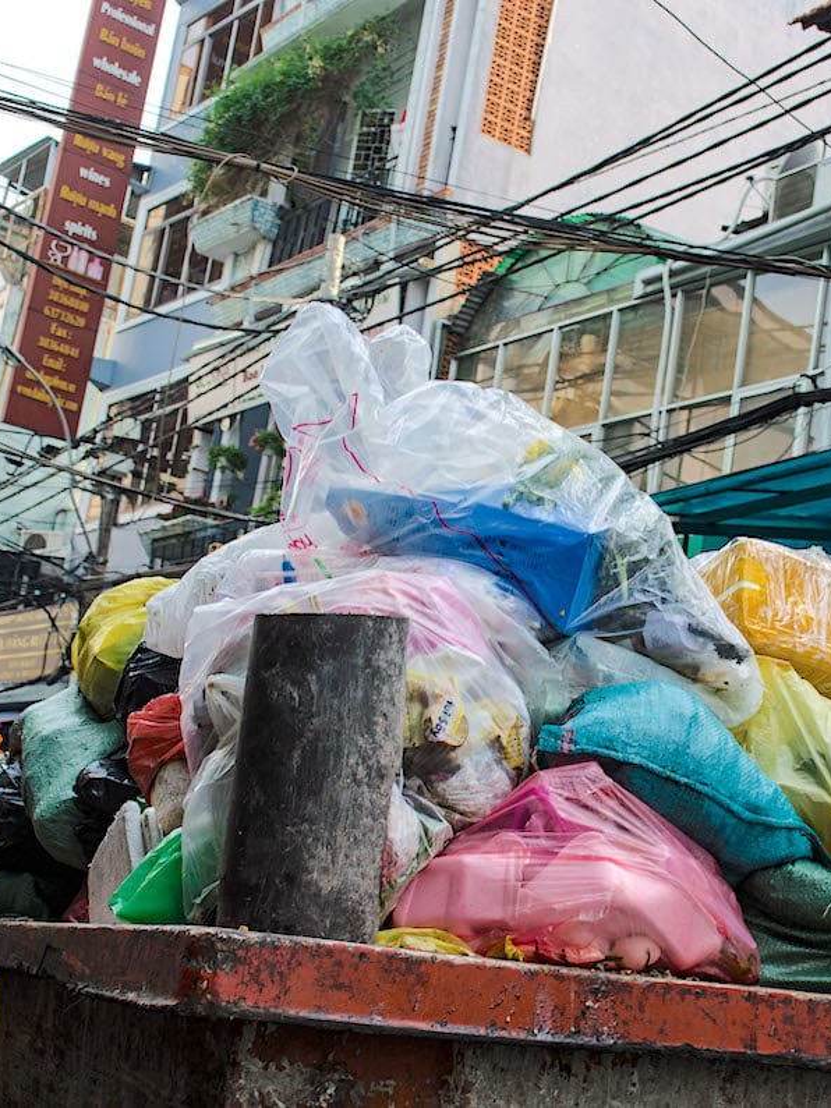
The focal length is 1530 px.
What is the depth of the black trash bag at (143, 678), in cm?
295.1
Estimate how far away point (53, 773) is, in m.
2.926
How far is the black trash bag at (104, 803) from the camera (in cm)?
263.9
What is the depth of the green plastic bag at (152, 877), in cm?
204.7
